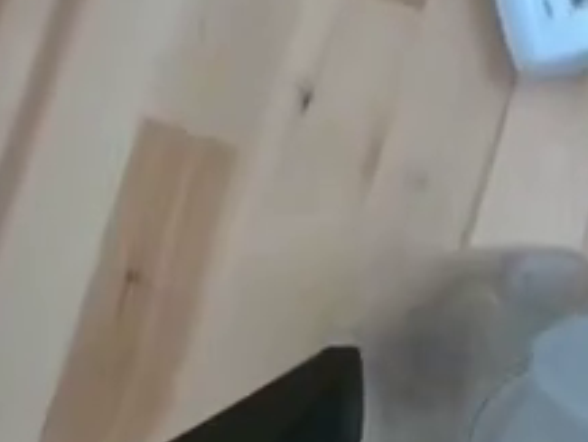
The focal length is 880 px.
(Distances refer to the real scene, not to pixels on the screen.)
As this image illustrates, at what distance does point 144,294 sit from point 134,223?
27 millimetres

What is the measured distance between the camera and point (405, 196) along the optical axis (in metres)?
0.349

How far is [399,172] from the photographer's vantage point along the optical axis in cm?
35.0

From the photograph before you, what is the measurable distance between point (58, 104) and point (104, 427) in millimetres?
122

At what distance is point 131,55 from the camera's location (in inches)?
14.08

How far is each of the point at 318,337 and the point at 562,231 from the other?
0.348 ft

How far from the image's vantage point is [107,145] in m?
0.356

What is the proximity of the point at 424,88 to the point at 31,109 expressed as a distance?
148 mm

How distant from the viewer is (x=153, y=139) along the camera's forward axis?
1.165 feet

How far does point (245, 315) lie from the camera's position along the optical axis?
34.9 centimetres

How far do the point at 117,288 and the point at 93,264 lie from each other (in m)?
0.013

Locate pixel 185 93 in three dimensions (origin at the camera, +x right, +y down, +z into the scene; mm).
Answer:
(-39, -49, 356)

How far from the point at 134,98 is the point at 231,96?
36 millimetres

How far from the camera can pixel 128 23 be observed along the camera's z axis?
35.9cm

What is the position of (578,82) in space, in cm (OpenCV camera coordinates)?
(11.6, -5.7, 34.8)

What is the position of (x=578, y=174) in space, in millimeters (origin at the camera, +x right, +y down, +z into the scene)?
(116, -19, 346)

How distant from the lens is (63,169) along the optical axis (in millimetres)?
356

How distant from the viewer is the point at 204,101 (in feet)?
1.165
